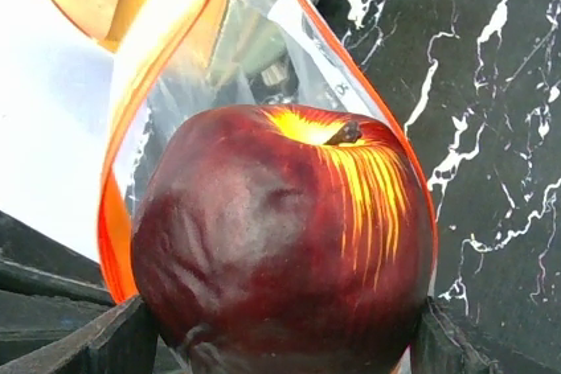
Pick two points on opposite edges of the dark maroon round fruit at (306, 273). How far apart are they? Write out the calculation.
Actual size: about 6.6 cm
Edges: (134, 273), (430, 273)
Apparent size = 430 - 134 = 296 px
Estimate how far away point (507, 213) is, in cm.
35.2
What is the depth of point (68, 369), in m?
0.092
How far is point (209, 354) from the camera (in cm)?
12.3
